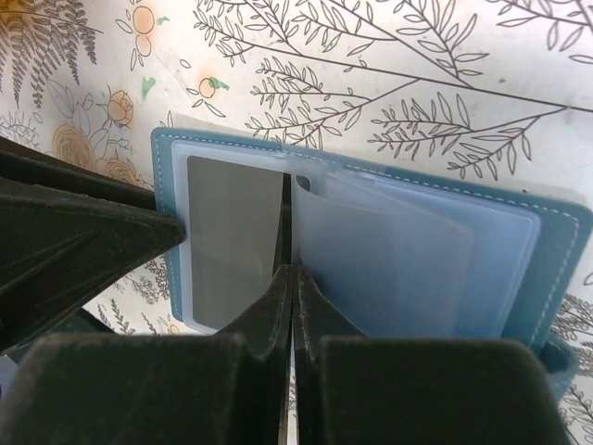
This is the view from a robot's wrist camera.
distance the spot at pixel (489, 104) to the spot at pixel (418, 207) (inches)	1.4
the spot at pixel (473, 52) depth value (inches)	4.0
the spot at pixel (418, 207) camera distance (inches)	4.7
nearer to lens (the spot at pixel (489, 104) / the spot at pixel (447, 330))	spot at pixel (489, 104)
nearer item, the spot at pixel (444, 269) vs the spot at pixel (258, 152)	spot at pixel (444, 269)
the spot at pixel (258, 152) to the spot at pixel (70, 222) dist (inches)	2.9
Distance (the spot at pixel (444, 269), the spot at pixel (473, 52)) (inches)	2.6
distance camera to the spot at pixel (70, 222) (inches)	5.3
